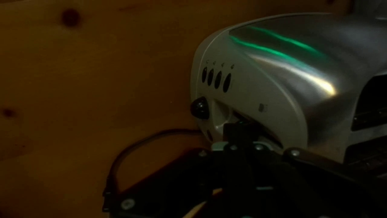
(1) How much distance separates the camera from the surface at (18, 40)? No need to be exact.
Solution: 226 millimetres from the camera.
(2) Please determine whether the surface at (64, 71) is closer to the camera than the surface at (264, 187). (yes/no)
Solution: No.
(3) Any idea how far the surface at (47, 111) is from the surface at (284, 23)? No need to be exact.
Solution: approx 284 millimetres
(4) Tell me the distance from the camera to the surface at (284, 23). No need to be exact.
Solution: That's 238 millimetres.
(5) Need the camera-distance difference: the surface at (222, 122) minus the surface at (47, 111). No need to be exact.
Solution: Approximately -35 millimetres.
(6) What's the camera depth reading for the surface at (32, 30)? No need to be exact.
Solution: 226 millimetres from the camera.
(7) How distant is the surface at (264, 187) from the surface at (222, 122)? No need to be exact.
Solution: Straight line: 126 millimetres.
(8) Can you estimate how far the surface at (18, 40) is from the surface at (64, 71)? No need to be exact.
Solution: roughly 48 millimetres
